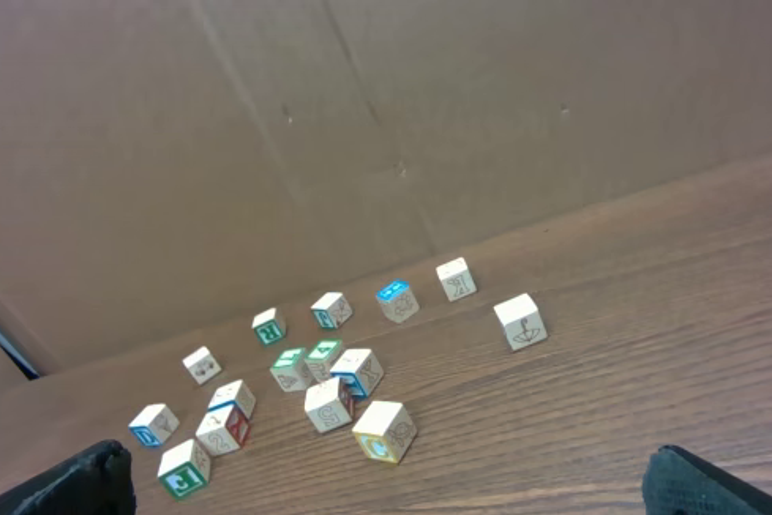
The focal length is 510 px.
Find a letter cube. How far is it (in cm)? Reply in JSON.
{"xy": [382, 428], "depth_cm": 35.8}
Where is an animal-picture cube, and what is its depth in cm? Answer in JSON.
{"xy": [182, 473], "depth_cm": 42.6}
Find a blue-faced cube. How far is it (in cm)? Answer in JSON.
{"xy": [155, 424], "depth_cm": 52.3}
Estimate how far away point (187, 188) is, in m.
0.690
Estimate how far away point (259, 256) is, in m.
0.721
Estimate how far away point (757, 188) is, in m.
0.472
